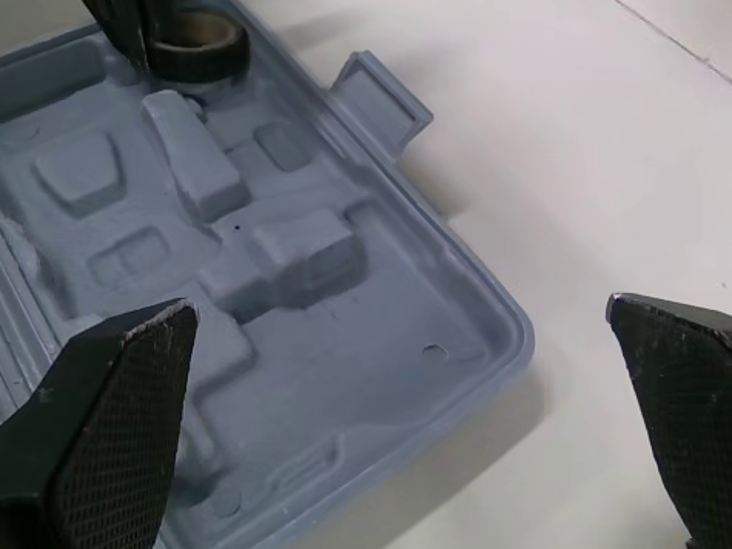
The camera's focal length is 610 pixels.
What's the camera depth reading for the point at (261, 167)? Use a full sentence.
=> Seen from the camera, the point at (261, 167) lies at a depth of 8.5 in.
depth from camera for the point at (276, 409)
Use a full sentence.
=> The z-distance from the camera to the point at (276, 409) is 6.9 in.
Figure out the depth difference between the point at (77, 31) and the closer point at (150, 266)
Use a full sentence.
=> The range offset of the point at (77, 31) beyond the point at (150, 266) is 1.2 in.
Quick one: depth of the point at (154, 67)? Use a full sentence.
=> Relative to the camera, the point at (154, 67) sits at a depth of 8.8 in.
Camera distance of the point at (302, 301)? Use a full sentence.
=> The distance from the camera to the point at (302, 301) comes out to 7.6 in.
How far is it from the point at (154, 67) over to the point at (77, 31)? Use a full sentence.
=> The direct distance between the point at (154, 67) and the point at (77, 31) works out to 1.4 in.
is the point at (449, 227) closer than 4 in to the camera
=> no
